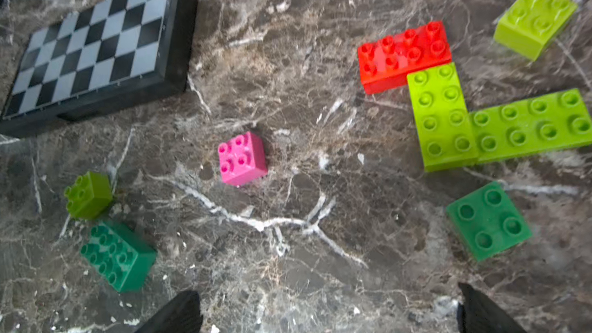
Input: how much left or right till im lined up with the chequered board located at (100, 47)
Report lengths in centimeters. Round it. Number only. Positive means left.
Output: 27
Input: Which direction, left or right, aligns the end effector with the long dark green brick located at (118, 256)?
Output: left
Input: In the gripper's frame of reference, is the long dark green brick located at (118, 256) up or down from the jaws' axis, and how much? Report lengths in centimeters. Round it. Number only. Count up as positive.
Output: -9
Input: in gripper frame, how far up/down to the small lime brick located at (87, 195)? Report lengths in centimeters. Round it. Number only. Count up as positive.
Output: -7
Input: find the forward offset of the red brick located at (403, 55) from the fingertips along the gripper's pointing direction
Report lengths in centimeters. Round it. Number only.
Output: 15
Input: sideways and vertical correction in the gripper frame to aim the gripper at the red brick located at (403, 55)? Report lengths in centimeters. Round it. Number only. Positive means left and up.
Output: (-5, 5)
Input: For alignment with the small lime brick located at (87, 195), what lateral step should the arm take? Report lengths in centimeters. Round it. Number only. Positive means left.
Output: 24
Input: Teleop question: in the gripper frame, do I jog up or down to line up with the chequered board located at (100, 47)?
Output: up
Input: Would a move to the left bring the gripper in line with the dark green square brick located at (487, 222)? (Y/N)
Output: N.
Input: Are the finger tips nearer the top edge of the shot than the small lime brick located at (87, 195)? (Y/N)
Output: N.
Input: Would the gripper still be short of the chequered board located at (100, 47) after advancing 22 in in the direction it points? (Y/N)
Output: N.
